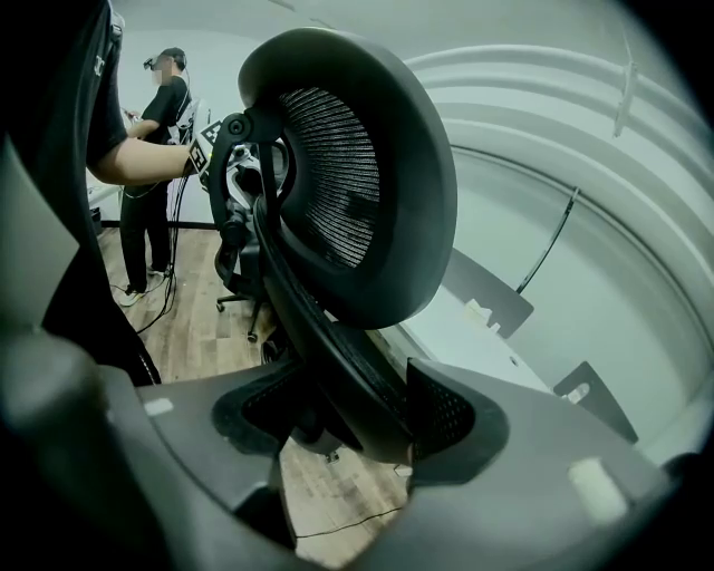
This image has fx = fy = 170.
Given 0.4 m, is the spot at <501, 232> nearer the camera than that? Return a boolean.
false
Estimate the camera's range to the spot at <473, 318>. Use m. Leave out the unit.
0.818
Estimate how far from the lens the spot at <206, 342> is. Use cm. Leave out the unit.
84.2
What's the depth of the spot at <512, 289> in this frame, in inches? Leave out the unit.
28.2
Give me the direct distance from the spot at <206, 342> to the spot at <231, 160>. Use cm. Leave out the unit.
114.3
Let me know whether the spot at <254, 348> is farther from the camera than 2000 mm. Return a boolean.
false
